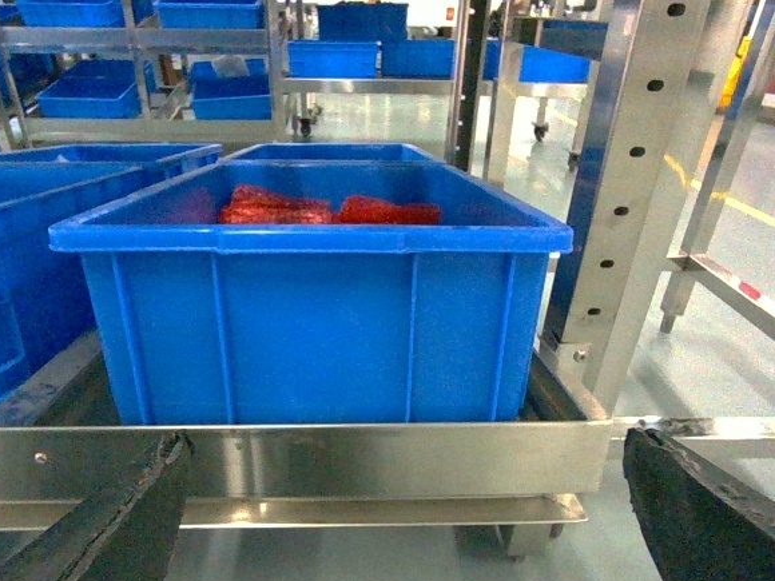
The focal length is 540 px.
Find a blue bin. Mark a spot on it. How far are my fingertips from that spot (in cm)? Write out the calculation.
Where the fingertips would meet: pixel (404, 454), depth ≈ 10.1 cm
Blue bin: pixel (233, 323), depth ≈ 37.6 cm
Forward = object depth - fingertip depth = 37.6 - 10.1 = 27.5 cm
Right of the fingertips ≈ -9.5 cm
Down from the fingertips ≈ -2.9 cm
Distance = √(forward² + right² + down²) = √(27.5² + (-9.5)² + (-2.9)²) = 29.2 cm
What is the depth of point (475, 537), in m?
0.777
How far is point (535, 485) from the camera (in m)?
0.427
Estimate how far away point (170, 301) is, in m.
0.368
